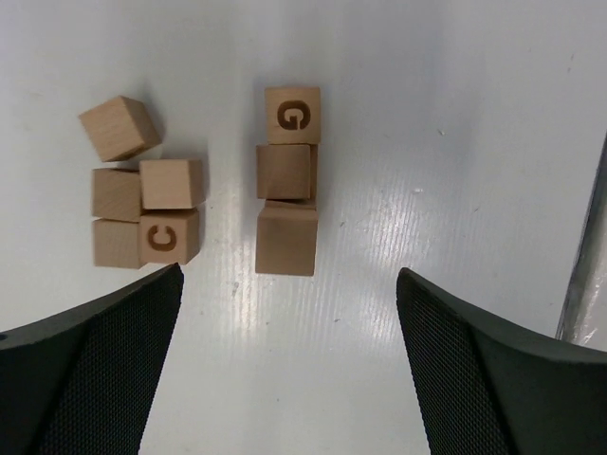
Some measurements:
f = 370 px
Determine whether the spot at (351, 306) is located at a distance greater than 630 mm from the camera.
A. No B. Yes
A

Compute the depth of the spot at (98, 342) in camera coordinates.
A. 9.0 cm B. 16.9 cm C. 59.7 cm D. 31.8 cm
A

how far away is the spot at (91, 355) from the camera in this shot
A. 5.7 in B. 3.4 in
B

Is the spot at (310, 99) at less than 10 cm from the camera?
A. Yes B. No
B

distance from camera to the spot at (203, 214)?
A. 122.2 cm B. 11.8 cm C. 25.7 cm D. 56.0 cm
C

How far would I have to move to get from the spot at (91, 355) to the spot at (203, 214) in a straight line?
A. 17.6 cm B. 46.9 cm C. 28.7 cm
A

